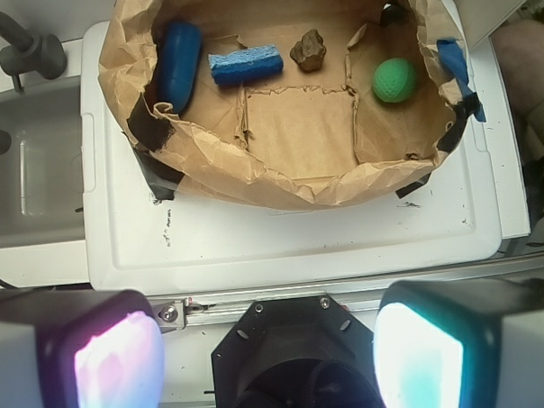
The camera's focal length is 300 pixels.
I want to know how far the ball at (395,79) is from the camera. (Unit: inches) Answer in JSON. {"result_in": 10.3}
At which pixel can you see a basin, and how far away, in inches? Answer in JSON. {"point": [40, 184], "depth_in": 13.8}
